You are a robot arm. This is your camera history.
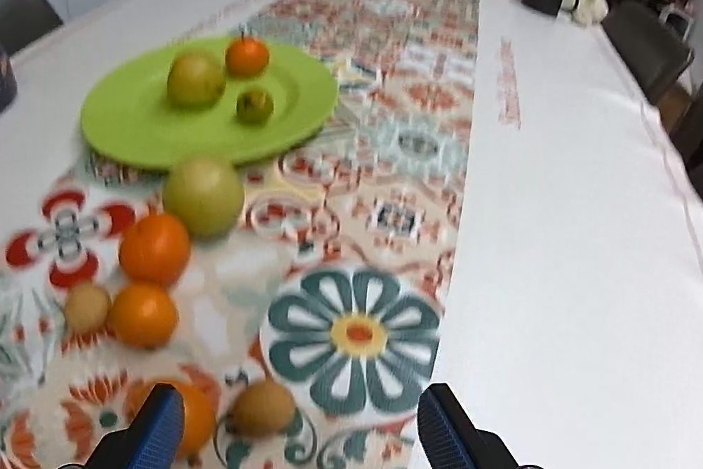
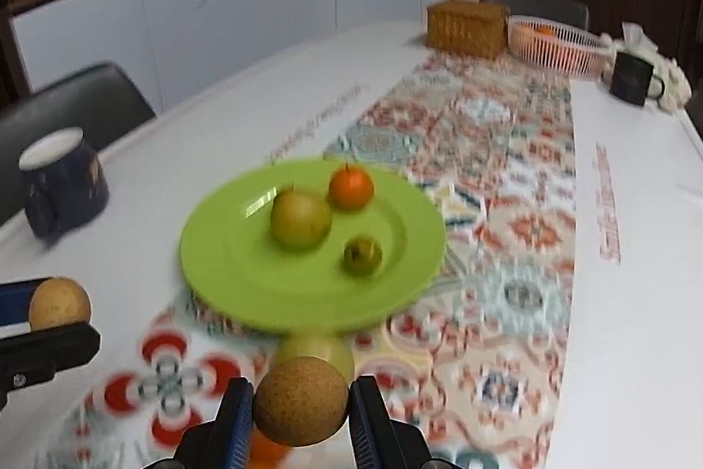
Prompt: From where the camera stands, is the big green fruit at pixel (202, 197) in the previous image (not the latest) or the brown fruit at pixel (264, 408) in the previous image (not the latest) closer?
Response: the brown fruit

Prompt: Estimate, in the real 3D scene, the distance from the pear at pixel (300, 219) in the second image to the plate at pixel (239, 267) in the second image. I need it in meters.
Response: approx. 0.063 m

